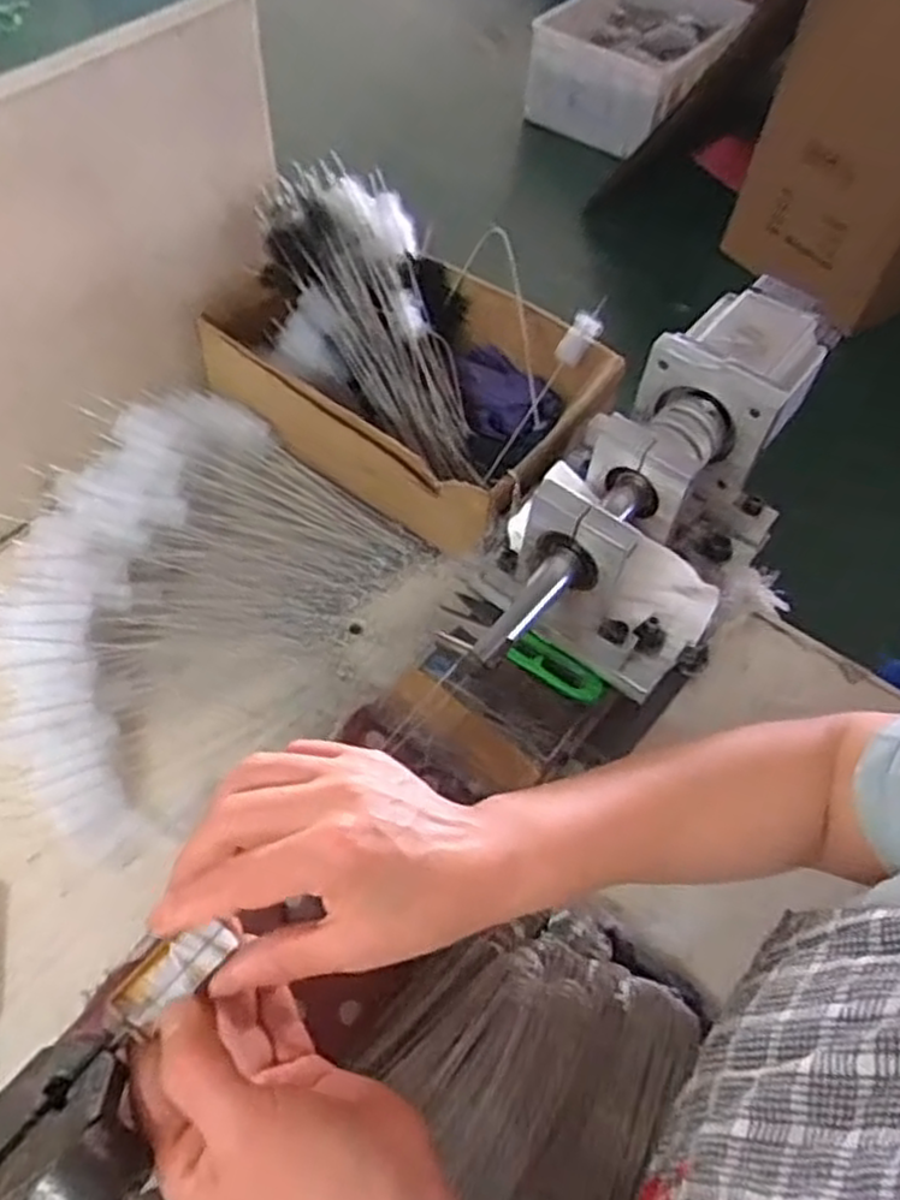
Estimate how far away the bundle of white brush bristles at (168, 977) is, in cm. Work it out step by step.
Opposite edges: (124, 1027), (229, 922)
Real span ≈ 5.8 cm
Span in pixels = sqrt((229 - 124)^2 + (1027 - 922)^2) = 148 px
Focal length ≈ 870 px
Distance = focal length * real span / span in pixels = 870 * 5.8 / 148 = 34.1 cm
